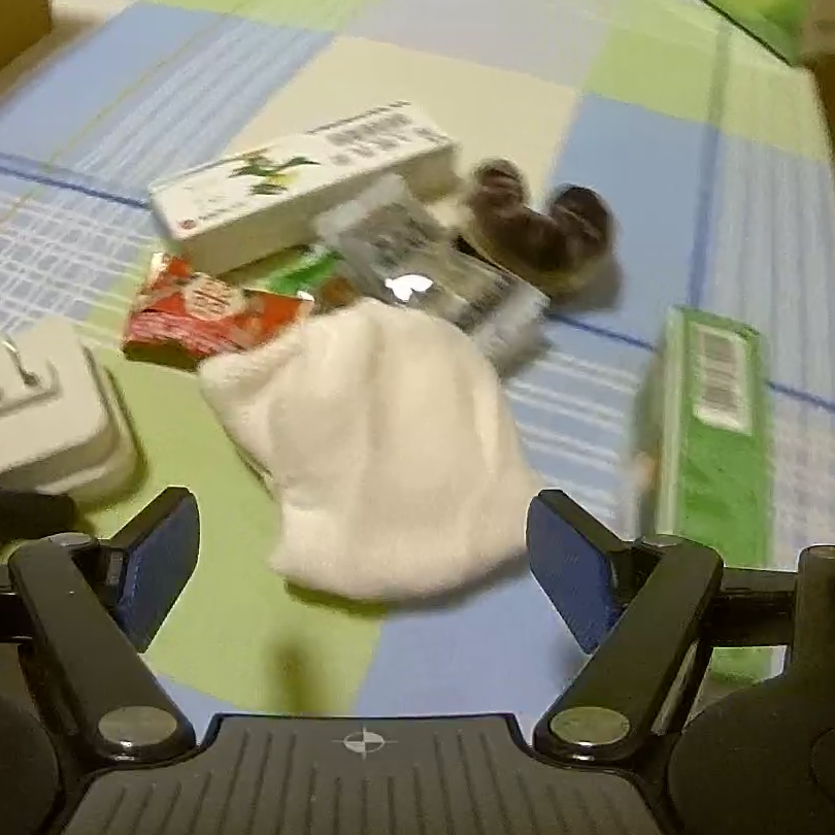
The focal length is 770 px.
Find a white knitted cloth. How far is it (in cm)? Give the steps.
Position in the image: (373, 418)
Endpoints: (324, 315), (432, 593)
Size in pixels = √((432 - 324)² + (593 - 315)²) = 298 px
Actual size ≈ 8.5 cm
Distance from the camera = focal length · actual size / size in pixels = 770 · 8.5 / 298 = 22.0 cm
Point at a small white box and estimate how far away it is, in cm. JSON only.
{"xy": [241, 208], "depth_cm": 29.0}
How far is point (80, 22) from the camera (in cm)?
45.1
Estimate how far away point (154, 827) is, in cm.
4.5
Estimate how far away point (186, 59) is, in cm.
41.6
